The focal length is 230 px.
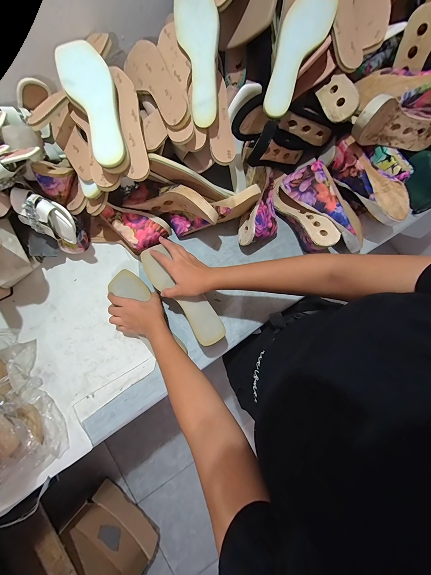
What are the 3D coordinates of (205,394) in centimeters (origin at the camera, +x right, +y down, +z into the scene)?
(-1.5, 16.4, 35.5)

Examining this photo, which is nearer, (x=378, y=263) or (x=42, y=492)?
(x=378, y=263)

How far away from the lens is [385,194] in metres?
0.487

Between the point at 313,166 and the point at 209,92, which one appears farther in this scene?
the point at 313,166

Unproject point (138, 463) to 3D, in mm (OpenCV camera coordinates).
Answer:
(-402, 914, 1199)

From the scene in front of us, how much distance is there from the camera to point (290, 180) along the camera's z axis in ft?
1.738

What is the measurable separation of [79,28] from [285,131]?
19.26 inches

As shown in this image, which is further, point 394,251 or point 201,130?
point 394,251

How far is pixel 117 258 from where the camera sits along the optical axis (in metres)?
0.563

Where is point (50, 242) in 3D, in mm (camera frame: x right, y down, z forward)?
(-376, -103, 527)

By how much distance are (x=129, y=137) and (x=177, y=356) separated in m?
0.401

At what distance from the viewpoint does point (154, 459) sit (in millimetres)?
1228

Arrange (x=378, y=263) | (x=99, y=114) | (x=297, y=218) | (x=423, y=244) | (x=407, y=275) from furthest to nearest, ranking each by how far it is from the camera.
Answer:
(x=423, y=244), (x=297, y=218), (x=99, y=114), (x=378, y=263), (x=407, y=275)

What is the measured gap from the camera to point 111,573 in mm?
1111

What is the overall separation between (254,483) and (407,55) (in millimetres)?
803

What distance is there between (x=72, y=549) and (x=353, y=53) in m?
1.987

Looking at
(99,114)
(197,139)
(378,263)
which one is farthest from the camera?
(197,139)

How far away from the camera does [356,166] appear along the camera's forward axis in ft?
1.641

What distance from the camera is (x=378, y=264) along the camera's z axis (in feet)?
0.926

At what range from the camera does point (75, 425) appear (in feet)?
1.611

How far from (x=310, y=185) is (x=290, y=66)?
0.709 feet

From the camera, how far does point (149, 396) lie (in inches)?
19.91

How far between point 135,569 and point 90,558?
0.225 m
